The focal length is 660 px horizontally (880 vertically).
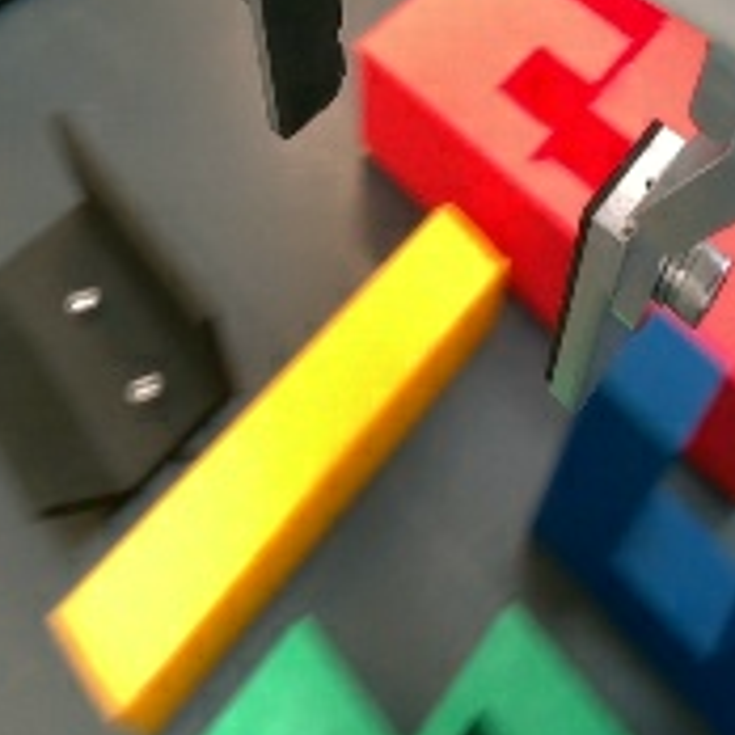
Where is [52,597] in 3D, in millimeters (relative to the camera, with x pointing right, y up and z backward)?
(-125, -69, -267)

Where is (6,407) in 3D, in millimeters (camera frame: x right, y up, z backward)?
(-143, -12, -266)

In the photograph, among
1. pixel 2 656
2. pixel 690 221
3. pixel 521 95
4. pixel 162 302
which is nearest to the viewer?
pixel 690 221

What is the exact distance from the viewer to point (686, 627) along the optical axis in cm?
22.4

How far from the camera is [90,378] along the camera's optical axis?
0.984 ft

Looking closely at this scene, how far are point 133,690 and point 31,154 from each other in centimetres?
24.6

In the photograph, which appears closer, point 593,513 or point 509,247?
point 593,513

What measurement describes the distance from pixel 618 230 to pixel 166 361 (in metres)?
0.238

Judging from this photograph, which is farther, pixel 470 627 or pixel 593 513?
pixel 470 627

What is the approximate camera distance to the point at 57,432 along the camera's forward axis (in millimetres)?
275

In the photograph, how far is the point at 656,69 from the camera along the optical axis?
321 millimetres

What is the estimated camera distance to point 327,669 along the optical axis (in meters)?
0.226

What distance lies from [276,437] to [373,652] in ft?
0.241

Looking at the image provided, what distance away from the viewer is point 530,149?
28.7 cm

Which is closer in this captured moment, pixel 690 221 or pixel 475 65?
pixel 690 221

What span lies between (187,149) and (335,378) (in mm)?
161

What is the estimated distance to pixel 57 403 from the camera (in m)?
0.289

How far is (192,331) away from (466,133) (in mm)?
137

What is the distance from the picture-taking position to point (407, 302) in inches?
10.86

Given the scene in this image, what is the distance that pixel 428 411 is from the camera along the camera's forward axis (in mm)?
298

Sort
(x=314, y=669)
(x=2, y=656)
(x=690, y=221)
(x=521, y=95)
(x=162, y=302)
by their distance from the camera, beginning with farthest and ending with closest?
(x=521, y=95) > (x=162, y=302) > (x=2, y=656) > (x=314, y=669) > (x=690, y=221)

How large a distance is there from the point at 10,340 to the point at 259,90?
0.168m

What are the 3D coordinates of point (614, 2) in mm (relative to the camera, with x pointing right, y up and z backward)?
(136, 151, -354)
